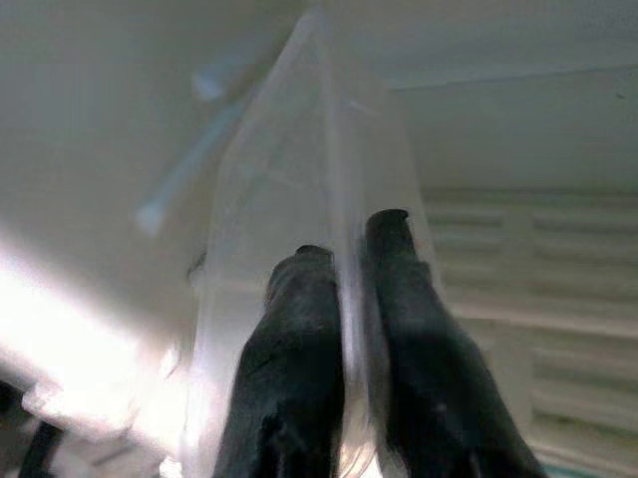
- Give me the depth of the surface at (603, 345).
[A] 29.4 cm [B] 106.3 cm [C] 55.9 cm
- [A] 29.4 cm
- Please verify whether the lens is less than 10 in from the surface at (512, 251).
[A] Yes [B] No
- [B] No
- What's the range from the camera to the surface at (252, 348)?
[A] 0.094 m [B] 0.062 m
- [B] 0.062 m
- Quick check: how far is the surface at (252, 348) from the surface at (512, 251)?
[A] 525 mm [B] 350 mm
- [B] 350 mm
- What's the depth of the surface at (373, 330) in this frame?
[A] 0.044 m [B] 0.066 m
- [B] 0.066 m
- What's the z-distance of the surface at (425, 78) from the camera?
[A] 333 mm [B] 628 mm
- [A] 333 mm
